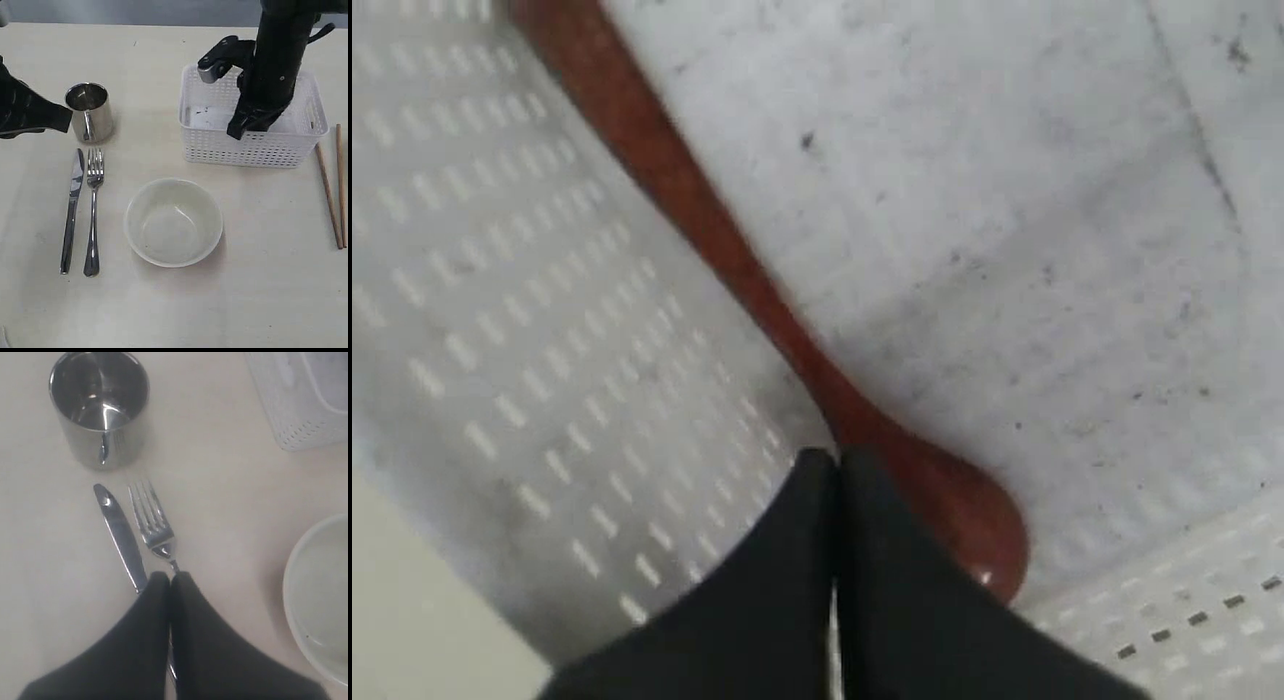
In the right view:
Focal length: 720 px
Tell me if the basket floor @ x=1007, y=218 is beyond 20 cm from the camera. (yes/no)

no

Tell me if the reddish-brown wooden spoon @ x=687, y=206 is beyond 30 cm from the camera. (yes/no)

no

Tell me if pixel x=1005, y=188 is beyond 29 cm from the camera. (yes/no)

no

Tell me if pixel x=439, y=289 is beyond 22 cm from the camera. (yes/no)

no

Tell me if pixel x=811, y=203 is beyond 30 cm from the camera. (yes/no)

no

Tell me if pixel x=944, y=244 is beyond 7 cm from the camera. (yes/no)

yes

